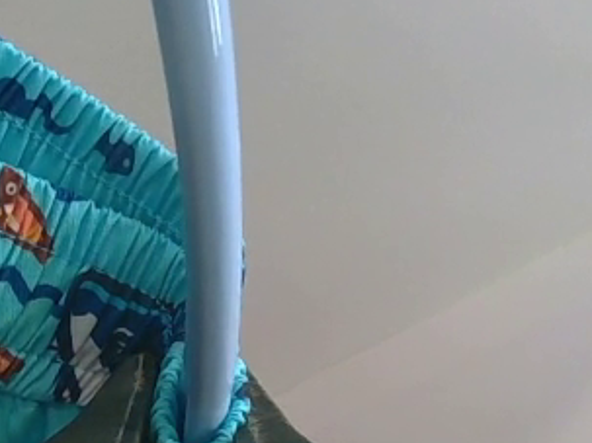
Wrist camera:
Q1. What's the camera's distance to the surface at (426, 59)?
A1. 60.9 cm

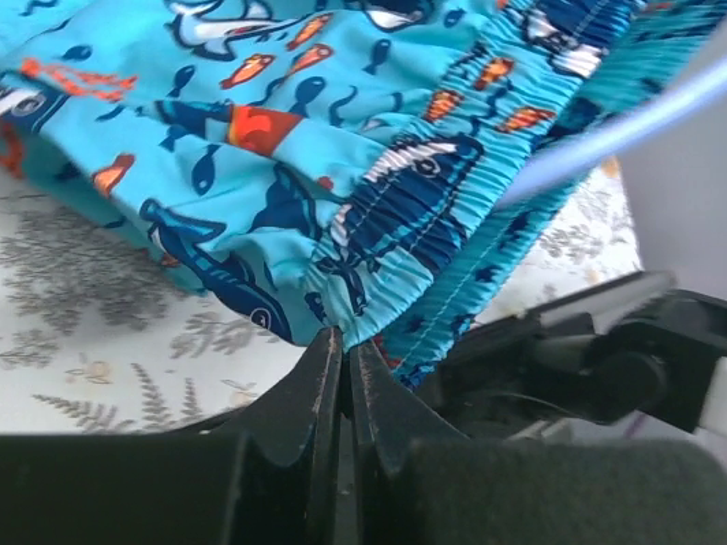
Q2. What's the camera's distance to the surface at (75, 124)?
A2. 19.1 cm

